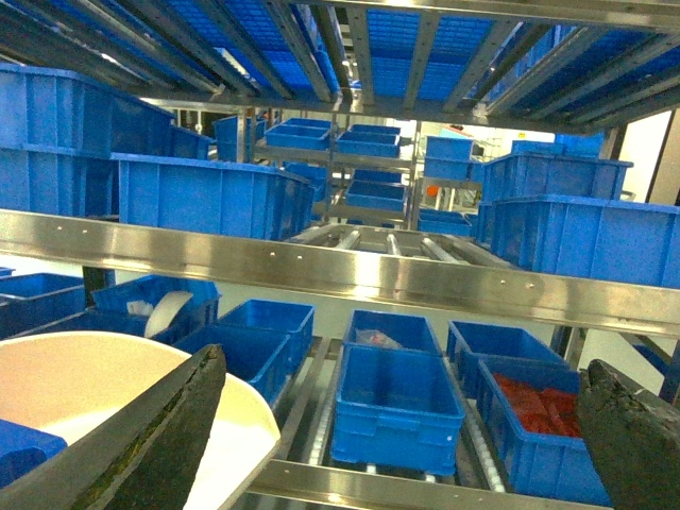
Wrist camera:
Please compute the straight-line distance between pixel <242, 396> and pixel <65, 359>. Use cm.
Approximately 11.7 cm.
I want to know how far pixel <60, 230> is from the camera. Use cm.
The camera is 89.6 cm from pixel <60, 230>.
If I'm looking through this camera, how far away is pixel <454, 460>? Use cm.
I'd estimate 107.2 cm.
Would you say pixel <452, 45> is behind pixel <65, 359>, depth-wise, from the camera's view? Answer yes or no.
Yes
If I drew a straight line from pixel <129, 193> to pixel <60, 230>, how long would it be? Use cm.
Roughly 16.3 cm.
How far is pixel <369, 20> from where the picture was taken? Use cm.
Roughly 95.7 cm.
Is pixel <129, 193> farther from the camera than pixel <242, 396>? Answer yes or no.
Yes
